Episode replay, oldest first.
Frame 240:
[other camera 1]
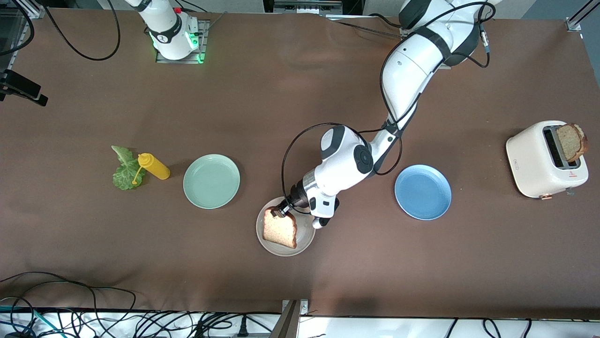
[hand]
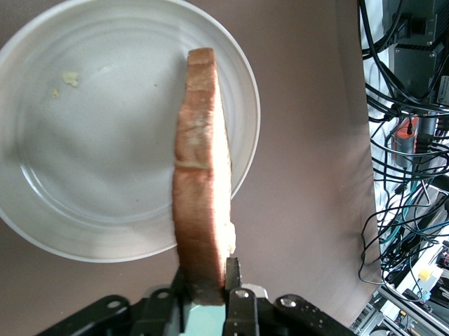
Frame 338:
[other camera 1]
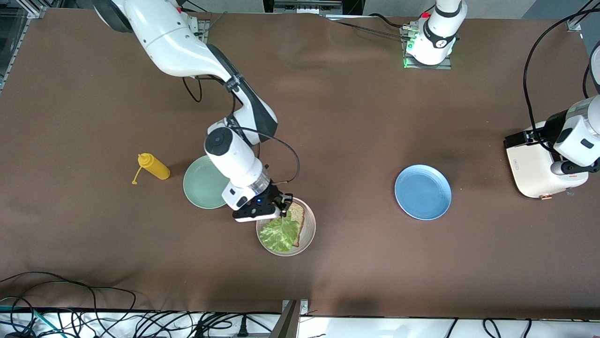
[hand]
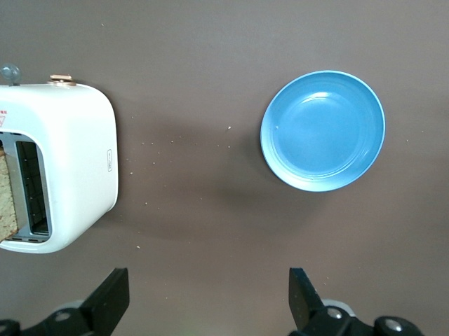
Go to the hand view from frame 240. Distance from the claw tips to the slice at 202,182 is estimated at 9.2cm.
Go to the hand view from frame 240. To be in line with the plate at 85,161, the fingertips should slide 9.1cm left.
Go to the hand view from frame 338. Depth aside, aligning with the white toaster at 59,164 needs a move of 19.5cm left and 5.5cm up.
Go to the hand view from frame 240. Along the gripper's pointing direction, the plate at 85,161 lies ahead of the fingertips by 3.6cm.
